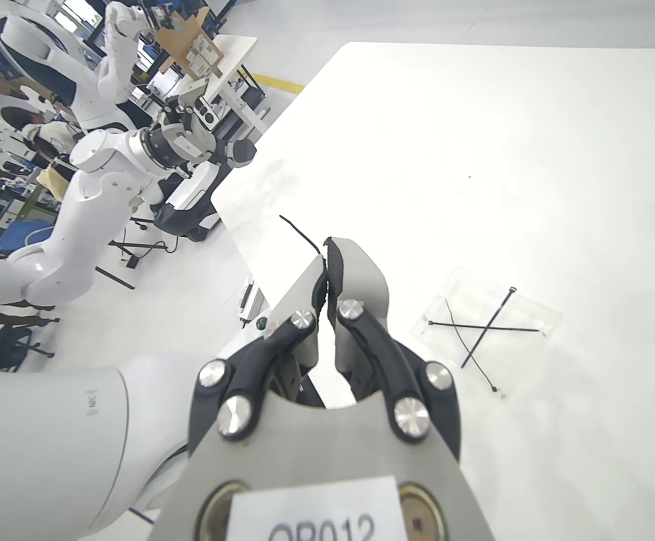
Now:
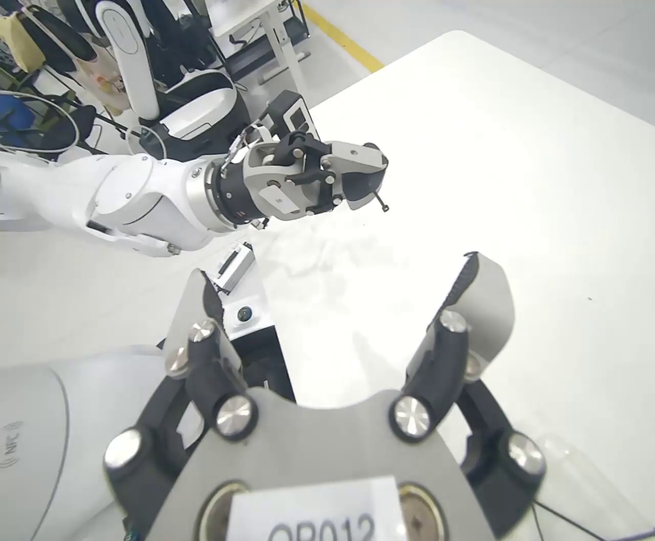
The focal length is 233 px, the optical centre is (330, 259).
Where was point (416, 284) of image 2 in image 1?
[354, 221]
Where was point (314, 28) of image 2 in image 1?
[268, 88]
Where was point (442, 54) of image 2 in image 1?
[341, 63]
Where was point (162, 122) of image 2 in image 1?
[168, 201]
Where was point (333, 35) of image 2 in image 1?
[284, 87]
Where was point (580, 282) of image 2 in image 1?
[464, 169]
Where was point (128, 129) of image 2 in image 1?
[146, 220]
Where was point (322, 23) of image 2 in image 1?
[274, 82]
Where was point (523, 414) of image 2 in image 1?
[444, 275]
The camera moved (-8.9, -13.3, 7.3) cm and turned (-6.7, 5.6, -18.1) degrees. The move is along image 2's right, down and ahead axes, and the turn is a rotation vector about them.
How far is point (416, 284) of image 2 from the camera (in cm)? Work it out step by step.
Same point in image 1: (354, 221)
Lens distortion: small
Without the rotation = (354, 221) rotated by (6.7, -5.6, 18.1) degrees = (347, 199)
Shift in y = 199 - 284 = -85 px
Pixels from centre = 199 - 259 = -60 px
Depth = (focal length * move down - pixels from centre * move ahead) / shift = (233 * (-13.3) - (-60) * 7.3) / (-85) = (-3098.9 - (-438)) / (-85) = -2660.9 / (-85) = 31.3 cm
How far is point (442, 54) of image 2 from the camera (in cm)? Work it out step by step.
Same point in image 1: (341, 63)
Lens distortion: small
Without the rotation = (341, 63) rotated by (6.7, -5.6, 18.1) degrees = (389, 26)
Shift in x = 389 - 442 = -53 px
Pixels from centre = 389 - 330 = 59 px
Depth = (focal length * move right - pixels from centre * move ahead) / shift = (233 * (-8.9) - 59 * 7.3) / (-53) = (-2073.7 - 430.7) / (-53) = -2504.4 / (-53) = 47.3 cm
